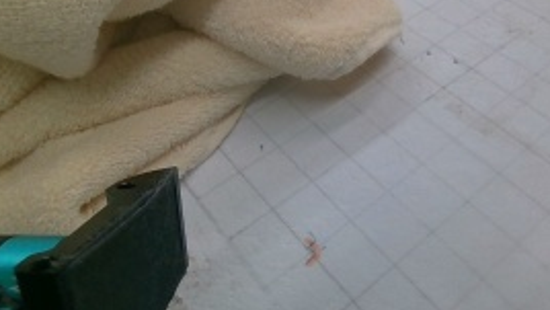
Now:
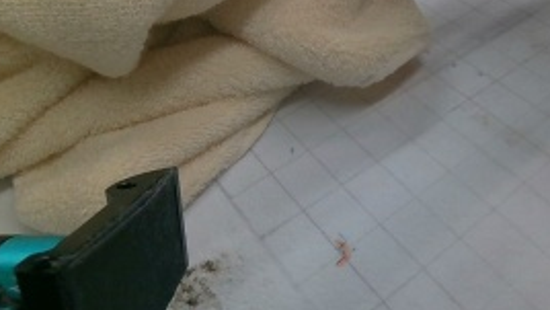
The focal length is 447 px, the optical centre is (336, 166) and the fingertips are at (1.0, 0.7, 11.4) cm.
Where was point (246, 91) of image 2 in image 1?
[211, 88]
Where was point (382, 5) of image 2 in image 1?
out of view
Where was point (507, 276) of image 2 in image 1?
[481, 270]
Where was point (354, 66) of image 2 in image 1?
[320, 58]
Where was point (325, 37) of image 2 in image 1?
[289, 30]
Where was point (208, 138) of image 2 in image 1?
[172, 138]
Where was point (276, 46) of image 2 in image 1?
[238, 40]
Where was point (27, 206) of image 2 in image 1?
out of view
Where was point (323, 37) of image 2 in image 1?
[287, 30]
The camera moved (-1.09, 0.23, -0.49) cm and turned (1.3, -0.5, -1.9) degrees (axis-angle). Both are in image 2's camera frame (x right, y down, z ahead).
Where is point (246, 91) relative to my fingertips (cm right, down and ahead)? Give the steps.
Same point in image 1: (211, 88)
Lens distortion: small
With the camera's turn undone = (211, 88) rotated by (-1.3, 0.5, 1.9) degrees = (218, 95)
Disparity in x = 218 - 246 = -28 px
Pixels from centre = 218 - 336 = -118 px
Depth = (focal length × move right - pixels from centre × move ahead) / disparity = (447 × (-1.09) - (-118) × (-0.49)) / (-28) = (-487.23 - 57.82) / (-28) = -545.05 / (-28) = 19.5 cm
Right of the camera = (x - centre x) × depth / focal length = (246 - 336) × 19.5 / 447 = -3.9 cm
Down from the camera = (y - centre y) × depth / focal length = (91 - 166) × 19.5 / 447 = -3.3 cm
From the fingertips = (right, down, depth) - fingertips = (-3.9, -3.3, 19.5) - (1.0, 0.7, 11.4) = (-4.9, -4.0, 8.1) cm
Between the fingers? no
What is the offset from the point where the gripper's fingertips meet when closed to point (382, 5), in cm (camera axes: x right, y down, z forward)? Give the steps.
Same point in image 1: out of view, so can't triangulate
Depth ≈ 21.6 cm
Right of the camera = (x - centre x) × depth / focal length = (382 - 336) × 21.6 / 447 = 2.2 cm
Down from the camera = (y - centre y) × depth / focal length = (5 - 166) × 21.6 / 447 = -7.8 cm
From the fingertips = (right, down, depth) - fingertips = (2.2, -7.8, 21.6) - (1.0, 0.7, 11.4) = (1.2, -8.5, 10.2) cm
Between the fingers? no
